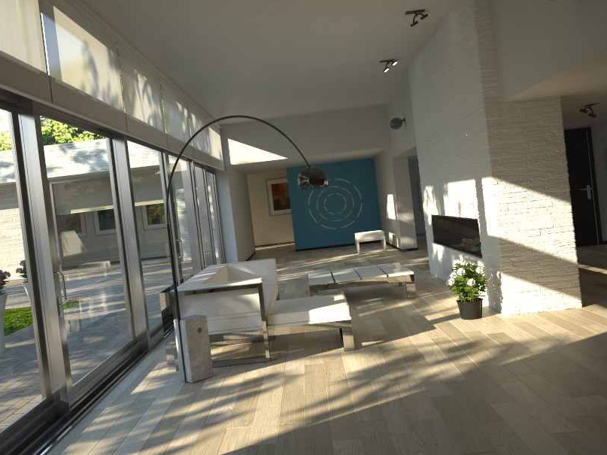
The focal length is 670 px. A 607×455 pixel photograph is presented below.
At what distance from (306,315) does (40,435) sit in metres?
2.24

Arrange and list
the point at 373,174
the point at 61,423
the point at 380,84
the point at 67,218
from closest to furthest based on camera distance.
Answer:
the point at 61,423 < the point at 67,218 < the point at 380,84 < the point at 373,174

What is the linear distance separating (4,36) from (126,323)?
3081 mm

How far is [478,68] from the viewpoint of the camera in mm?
6179

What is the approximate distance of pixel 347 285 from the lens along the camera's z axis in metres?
7.79

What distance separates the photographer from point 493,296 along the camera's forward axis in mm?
6601

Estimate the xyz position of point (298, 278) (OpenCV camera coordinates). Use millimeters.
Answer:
(-78, 850, 11115)

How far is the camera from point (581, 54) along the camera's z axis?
14.3ft

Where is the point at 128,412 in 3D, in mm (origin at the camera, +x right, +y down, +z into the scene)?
(-1160, 1224, 4390)

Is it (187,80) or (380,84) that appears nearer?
(187,80)

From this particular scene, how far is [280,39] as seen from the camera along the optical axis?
727 centimetres

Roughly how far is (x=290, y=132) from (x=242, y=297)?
8.77 meters

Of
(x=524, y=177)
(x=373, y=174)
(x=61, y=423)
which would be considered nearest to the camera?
(x=61, y=423)

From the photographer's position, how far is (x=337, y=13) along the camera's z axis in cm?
651

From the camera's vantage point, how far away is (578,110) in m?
7.93

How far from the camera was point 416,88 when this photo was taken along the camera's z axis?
9.37 meters

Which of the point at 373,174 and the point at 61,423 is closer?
the point at 61,423

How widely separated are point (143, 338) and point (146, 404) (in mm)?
1833

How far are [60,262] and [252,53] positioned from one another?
3.99 metres

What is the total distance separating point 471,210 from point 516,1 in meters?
2.31

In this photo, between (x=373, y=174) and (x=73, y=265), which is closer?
(x=73, y=265)

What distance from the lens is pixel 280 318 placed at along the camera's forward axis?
5473 mm

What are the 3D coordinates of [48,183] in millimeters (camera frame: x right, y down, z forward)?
(-1776, -304, 4585)
